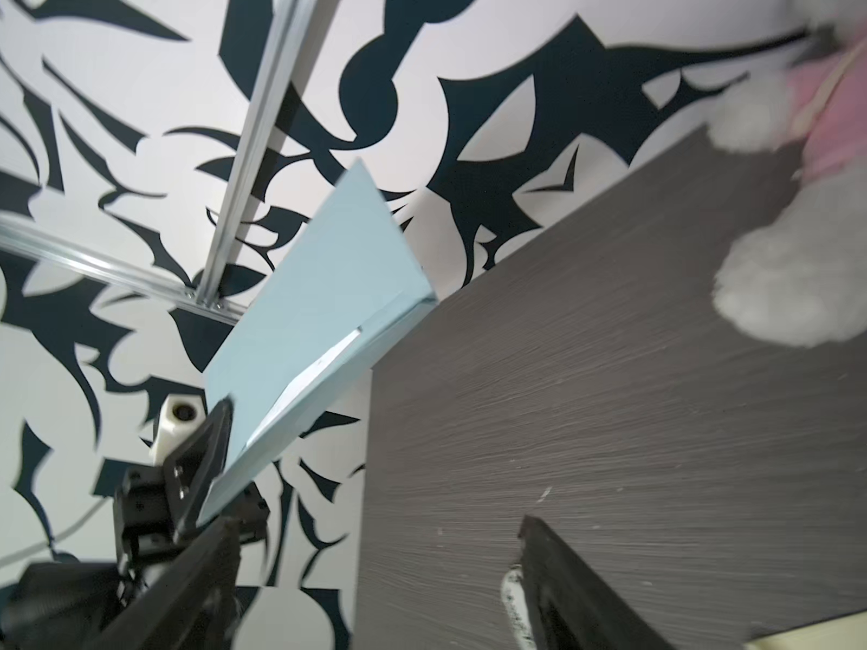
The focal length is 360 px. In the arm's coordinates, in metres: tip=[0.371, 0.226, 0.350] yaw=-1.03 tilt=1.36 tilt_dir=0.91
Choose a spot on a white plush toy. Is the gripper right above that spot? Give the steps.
White plush toy: at (814, 276)
Where the gripper would land: (847, 607)
Error right in the image: about 0.092 m, after correcting for the viewing angle (in raw pixels, the point is left of the landing spot)
Error up in the image: about 0.118 m
Image right, in the arm's axes = (cos(yaw), sin(yaw)) = (cos(-1.03), sin(-1.03)) = (0.515, -0.857)
Image up, in the arm's axes = (-sin(yaw), cos(yaw)) = (0.857, 0.515)
Move = error right * image right + error up * image up = 0.092 * (0.515, -0.857) + 0.118 * (0.857, 0.515) = (0.149, -0.018) m
New position = tip + move = (0.371, 0.226) + (0.149, -0.018) = (0.520, 0.208) m
Length of the move = sqrt(0.149^2 + (-0.018)^2) = 0.150 m
Lined up (within 0.02 m)? 0.150 >= 0.02, so no
